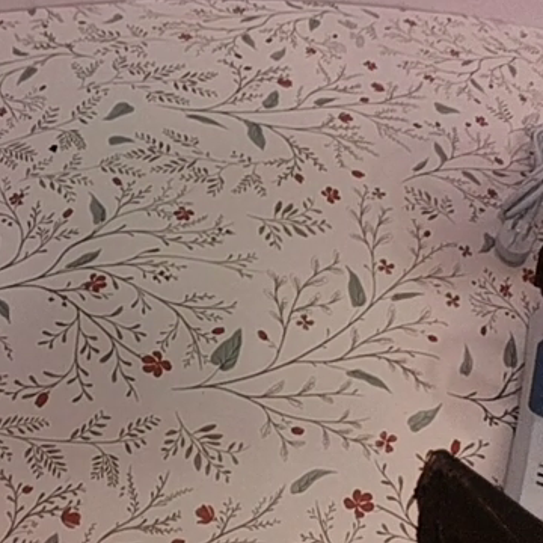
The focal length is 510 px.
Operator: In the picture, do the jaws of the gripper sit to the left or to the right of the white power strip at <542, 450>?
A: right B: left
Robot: B
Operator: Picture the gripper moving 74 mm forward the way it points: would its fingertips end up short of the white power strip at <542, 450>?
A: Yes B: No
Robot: A
